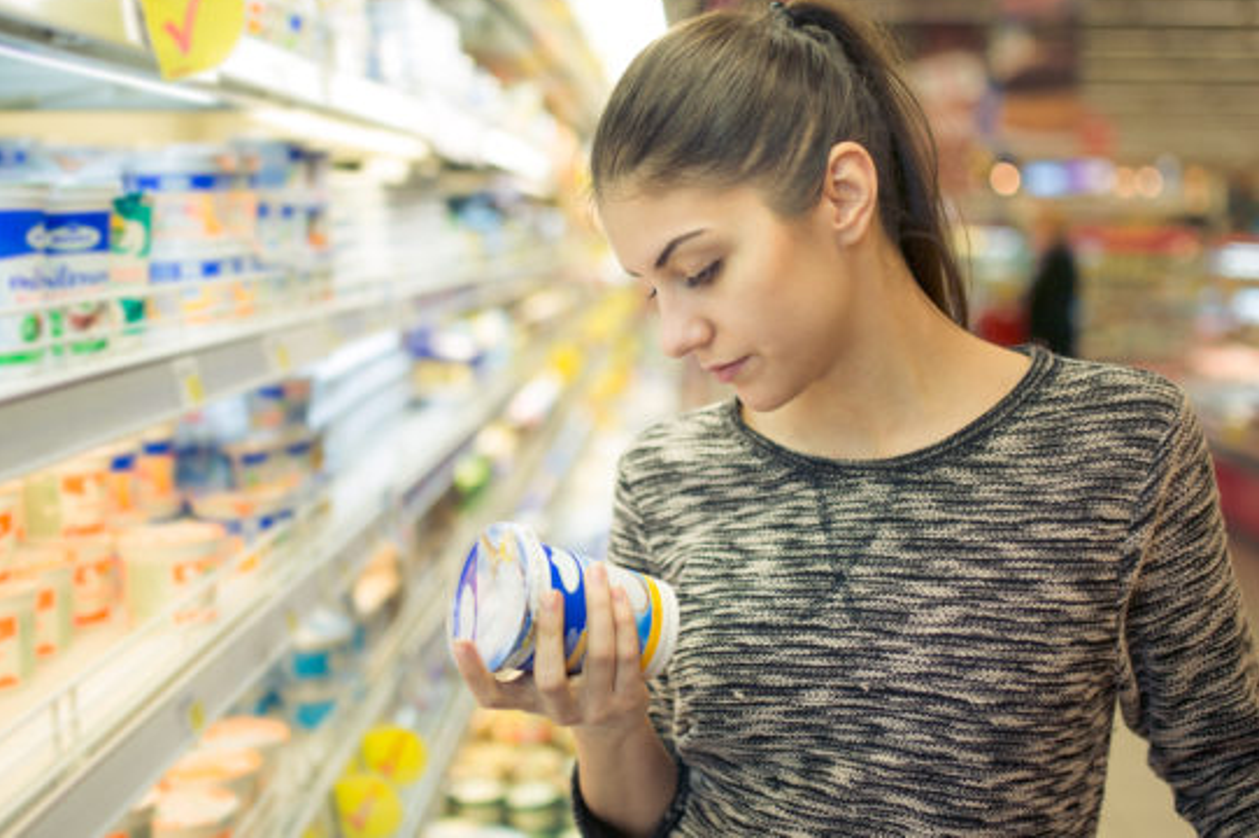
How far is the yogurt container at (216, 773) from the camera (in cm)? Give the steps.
Opposite edges: (167, 770), (262, 786)
Actual size ~ 14.4 cm
Apparent size = sqrt((262 - 167)**2 + (786 - 770)**2) = 96 px
Focal length ~ 1200 px
Depth = focal length * actual size / apparent size = 1200 * 14.4 / 96 = 180.0 cm
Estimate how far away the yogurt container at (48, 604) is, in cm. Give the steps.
Opposite edges: (42, 546), (60, 653)
Actual size ~ 12.7 cm
Apparent size = sqrt((60 - 42)**2 + (653 - 546)**2) = 109 px
Depth = focal length * actual size / apparent size = 1200 * 12.7 / 109 = 139.8 cm
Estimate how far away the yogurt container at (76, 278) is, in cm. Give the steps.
Opposite edges: (80, 180), (80, 355)
Actual size ~ 18.7 cm
Apparent size = 355 - 180 = 175 px
Depth = focal length * actual size / apparent size = 1200 * 18.7 / 175 = 128.2 cm
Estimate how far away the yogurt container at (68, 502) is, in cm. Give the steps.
Opposite edges: (24, 498), (111, 498)
Actual size ~ 12.0 cm
Apparent size = 111 - 24 = 87 px
Depth = focal length * actual size / apparent size = 1200 * 12.0 / 87 = 165.5 cm
